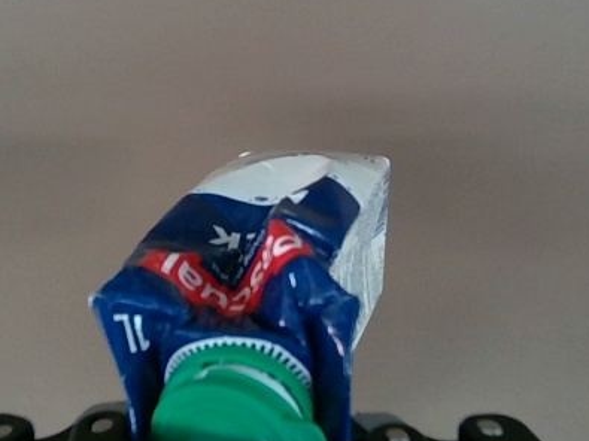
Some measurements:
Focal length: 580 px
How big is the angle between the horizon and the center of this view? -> 65°
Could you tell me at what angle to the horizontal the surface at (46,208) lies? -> 0°
